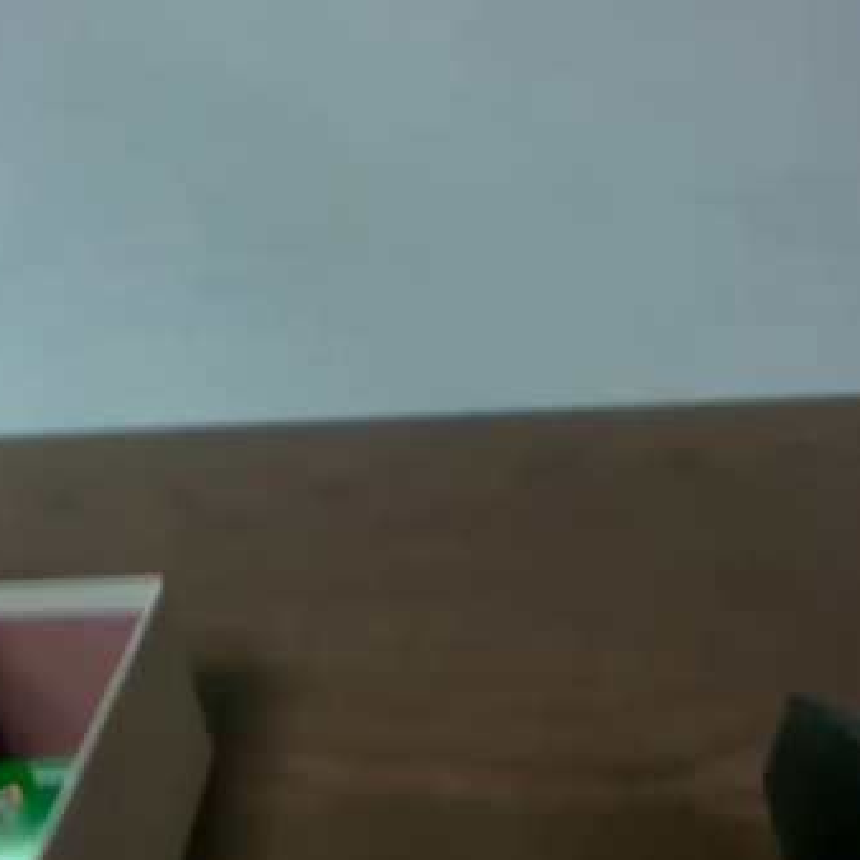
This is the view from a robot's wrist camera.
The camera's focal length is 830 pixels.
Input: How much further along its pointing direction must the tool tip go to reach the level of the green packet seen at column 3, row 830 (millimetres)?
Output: 135 mm.
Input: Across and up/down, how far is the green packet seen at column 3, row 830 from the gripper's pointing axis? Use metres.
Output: 0.127 m left; 0.169 m down.
